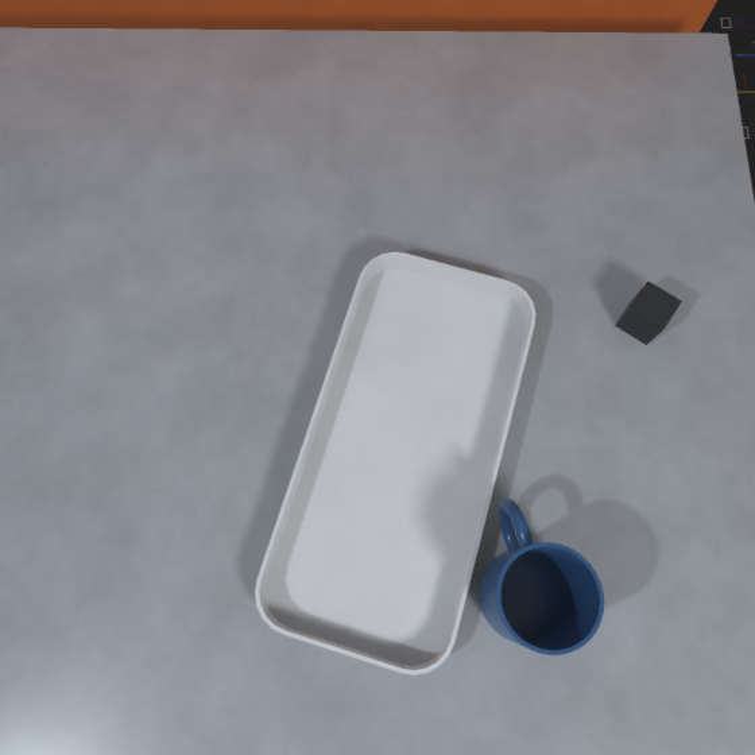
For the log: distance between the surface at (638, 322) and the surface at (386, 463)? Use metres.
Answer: approximately 0.245 meters
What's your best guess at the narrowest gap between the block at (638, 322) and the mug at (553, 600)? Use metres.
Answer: approximately 0.193 meters
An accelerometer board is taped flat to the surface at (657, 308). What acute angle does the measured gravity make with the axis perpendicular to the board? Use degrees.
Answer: approximately 0 deg
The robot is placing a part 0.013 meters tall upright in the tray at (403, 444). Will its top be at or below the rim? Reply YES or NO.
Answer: YES
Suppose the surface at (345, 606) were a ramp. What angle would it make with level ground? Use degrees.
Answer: approximately 0 deg
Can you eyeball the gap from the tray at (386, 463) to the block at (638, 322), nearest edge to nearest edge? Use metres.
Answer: approximately 0.076 meters
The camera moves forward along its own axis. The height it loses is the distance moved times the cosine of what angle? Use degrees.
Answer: approximately 17 deg
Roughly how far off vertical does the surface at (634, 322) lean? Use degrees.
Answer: approximately 0 deg
